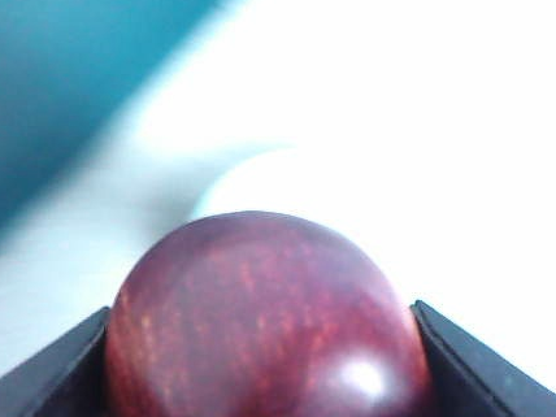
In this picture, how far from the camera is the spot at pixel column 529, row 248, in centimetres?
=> 38.2
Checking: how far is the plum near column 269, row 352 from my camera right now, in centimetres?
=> 8.4
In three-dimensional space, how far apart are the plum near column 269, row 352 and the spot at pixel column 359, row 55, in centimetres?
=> 32.4
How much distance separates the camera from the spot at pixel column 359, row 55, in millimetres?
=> 380
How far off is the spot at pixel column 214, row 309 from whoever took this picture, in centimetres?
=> 8.8
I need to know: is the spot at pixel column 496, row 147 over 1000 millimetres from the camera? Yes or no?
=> No.
